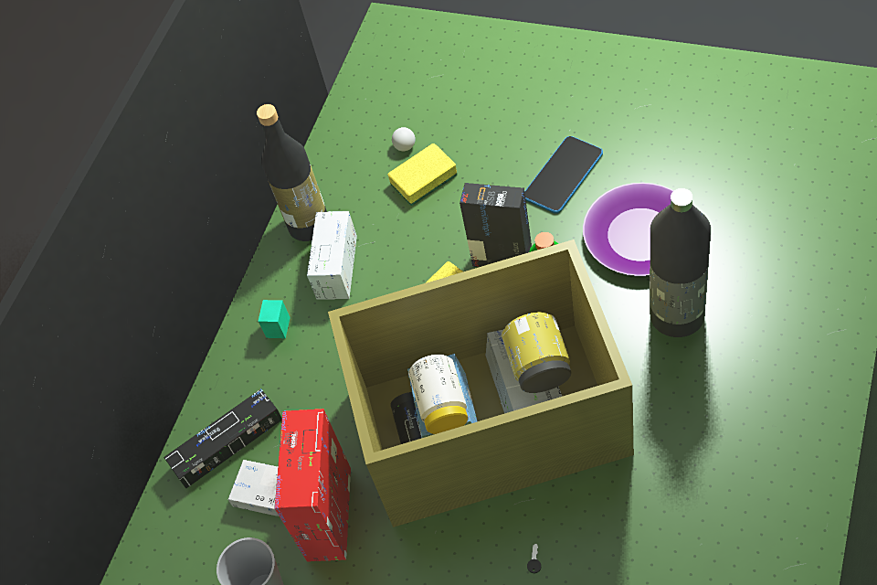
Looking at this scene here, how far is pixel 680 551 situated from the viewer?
181.0 centimetres

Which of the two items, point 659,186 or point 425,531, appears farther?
point 659,186

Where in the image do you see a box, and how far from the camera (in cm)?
(313,485), 172.6 cm

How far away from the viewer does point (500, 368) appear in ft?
6.311

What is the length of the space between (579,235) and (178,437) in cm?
74.6

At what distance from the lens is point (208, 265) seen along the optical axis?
2433 millimetres

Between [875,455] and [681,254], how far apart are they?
0.409 metres

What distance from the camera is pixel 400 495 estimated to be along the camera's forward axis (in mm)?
1813

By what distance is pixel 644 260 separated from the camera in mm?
2086

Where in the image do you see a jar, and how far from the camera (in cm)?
[438,393], 179.2 cm

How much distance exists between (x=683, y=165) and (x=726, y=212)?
123mm

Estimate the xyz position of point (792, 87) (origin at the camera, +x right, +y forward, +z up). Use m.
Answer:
(0.634, 2.249, 0.367)

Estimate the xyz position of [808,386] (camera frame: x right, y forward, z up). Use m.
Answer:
(0.566, 1.924, -0.144)

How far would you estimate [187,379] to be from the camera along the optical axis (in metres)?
2.438

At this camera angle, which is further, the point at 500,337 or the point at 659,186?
the point at 659,186

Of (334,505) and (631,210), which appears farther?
(631,210)

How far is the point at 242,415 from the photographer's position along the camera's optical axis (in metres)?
1.991

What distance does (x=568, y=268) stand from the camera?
1898 mm

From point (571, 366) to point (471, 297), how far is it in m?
0.220
